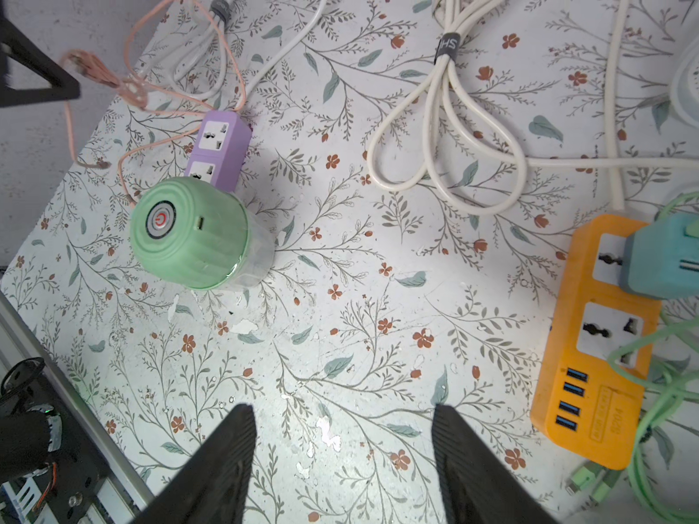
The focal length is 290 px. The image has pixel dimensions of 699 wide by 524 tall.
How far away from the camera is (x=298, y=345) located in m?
0.296

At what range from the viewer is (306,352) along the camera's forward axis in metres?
0.292

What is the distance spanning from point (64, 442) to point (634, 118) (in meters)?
0.657

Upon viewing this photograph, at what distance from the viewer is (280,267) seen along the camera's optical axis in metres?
0.318

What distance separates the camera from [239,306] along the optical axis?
32.2cm

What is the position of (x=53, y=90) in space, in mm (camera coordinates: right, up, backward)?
(-240, 129, -229)

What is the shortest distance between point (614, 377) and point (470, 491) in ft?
0.653

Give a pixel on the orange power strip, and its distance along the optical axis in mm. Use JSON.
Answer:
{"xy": [593, 344], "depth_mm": 209}

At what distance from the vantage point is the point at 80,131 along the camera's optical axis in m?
0.489

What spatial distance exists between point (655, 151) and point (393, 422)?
308mm

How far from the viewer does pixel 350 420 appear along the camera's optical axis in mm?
270

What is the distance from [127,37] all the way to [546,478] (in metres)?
0.781

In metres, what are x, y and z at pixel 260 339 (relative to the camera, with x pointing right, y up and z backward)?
(-0.094, -0.076, -0.308)

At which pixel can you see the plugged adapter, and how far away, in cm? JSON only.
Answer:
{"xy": [671, 260], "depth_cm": 17.0}

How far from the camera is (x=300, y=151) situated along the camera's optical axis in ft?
1.117

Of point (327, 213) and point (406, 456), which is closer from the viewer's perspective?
point (406, 456)

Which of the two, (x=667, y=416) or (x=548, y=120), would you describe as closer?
(x=667, y=416)

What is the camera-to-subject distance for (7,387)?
1.206 feet

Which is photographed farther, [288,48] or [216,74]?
[216,74]
